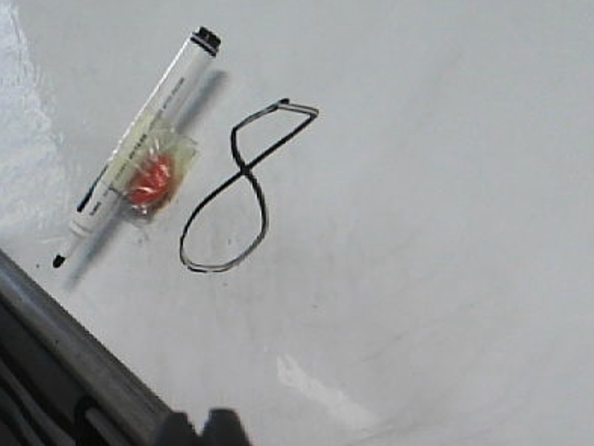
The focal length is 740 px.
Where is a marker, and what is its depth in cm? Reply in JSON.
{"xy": [186, 68], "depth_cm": 35.1}
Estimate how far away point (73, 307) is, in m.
0.383
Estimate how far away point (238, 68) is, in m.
0.361
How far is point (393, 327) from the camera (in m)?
0.259
